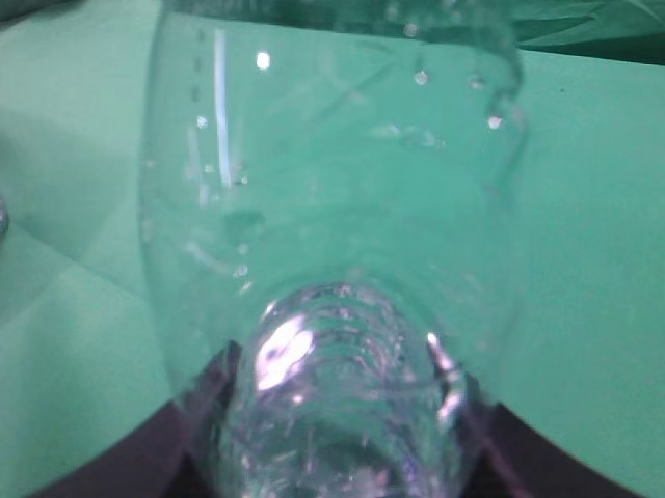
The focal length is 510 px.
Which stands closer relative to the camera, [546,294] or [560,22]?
[546,294]

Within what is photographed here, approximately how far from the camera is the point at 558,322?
20.6cm

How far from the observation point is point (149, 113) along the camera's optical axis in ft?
1.28

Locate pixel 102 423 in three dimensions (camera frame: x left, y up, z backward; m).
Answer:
(0.083, -0.069, -0.184)

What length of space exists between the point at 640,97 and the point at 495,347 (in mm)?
241

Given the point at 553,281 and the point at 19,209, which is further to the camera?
the point at 19,209

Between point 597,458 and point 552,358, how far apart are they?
0.129ft

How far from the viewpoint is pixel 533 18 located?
435mm

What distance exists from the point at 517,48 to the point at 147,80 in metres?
0.32

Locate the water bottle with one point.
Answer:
[333,259]

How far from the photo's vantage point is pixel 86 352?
0.695ft

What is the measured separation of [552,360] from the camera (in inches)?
7.58

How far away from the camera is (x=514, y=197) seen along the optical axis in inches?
10.81

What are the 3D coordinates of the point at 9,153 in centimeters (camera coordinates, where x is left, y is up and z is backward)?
(23.5, 5.7, -37.2)

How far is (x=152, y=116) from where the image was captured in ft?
1.26

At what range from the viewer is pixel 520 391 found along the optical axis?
0.18 metres

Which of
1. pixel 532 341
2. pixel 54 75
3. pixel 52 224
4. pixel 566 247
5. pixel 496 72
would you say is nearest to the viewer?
pixel 532 341

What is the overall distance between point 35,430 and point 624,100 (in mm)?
376
